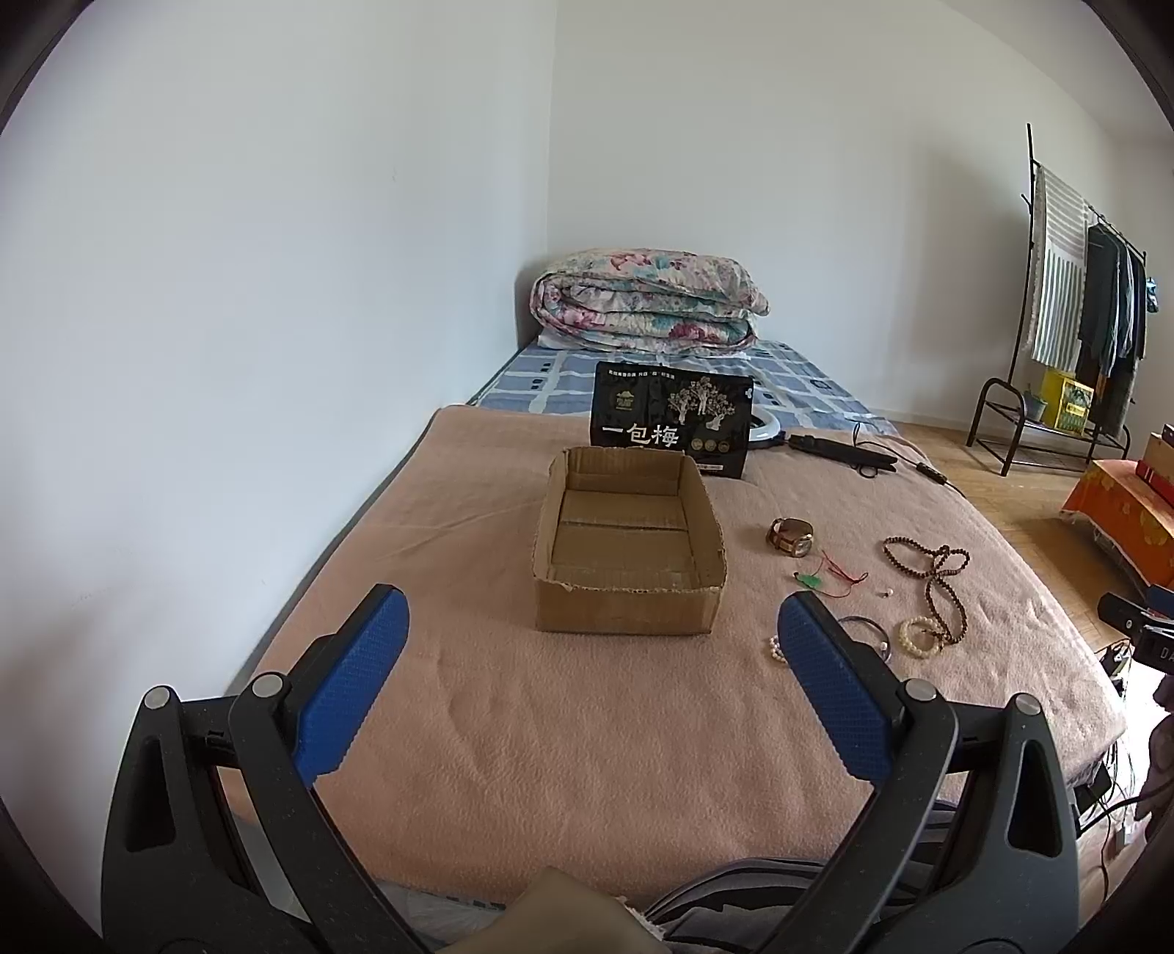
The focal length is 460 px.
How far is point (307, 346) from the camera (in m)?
0.412
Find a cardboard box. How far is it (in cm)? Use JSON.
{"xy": [629, 555], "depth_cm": 48.7}
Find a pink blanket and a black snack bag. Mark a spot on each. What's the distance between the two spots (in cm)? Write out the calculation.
Pink blanket: pixel (629, 763), depth ≈ 27.6 cm
Black snack bag: pixel (642, 405), depth ≈ 65.8 cm
Gap in the image plane ≈ 30.6 cm
Depth gap = 65.8 - 27.6 = 38.2 cm
Straight-line distance = √(gap in the image plane² + depth gap²) = √(30.6² + 38.2²) = 48.9 cm
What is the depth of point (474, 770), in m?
0.263
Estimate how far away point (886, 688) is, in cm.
6.8
